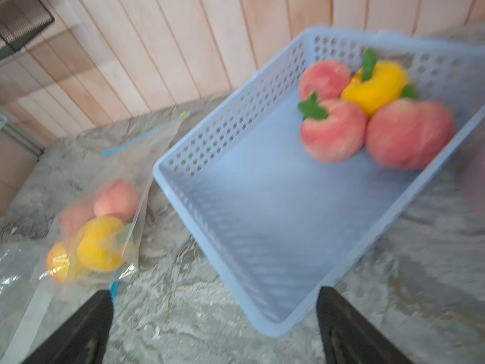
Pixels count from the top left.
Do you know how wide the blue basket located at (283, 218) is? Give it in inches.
about 14 inches
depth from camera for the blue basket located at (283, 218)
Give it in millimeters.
about 306 millimeters
